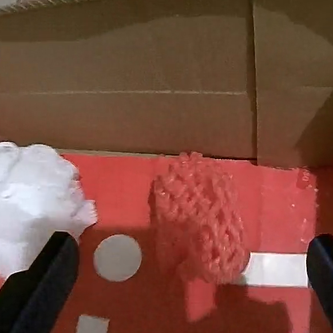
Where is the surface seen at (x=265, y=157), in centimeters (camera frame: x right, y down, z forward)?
(6.7, -0.6, 23.2)

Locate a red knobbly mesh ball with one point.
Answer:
(200, 224)

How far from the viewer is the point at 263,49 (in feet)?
0.52

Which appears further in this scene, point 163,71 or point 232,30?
point 163,71

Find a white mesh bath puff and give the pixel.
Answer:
(19, 206)

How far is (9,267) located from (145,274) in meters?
0.09

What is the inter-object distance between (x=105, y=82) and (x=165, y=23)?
0.06 metres

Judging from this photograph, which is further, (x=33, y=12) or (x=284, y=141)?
(x=284, y=141)

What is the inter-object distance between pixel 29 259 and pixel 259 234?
0.489 feet

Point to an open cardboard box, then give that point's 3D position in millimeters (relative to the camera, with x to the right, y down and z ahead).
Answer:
[137, 78], at (-17, -50, 196)

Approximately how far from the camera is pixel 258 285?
202mm

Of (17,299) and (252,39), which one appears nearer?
(17,299)

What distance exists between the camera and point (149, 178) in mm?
254

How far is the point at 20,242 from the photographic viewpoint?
20.7cm

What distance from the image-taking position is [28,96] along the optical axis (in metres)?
0.23

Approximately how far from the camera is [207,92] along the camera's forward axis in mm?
193

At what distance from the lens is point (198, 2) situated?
14.4cm

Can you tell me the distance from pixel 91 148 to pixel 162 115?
0.271 feet

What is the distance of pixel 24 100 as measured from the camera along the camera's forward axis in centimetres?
23.9

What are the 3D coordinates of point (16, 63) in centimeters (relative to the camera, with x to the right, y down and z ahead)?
(-9.7, -6.4, 20.5)
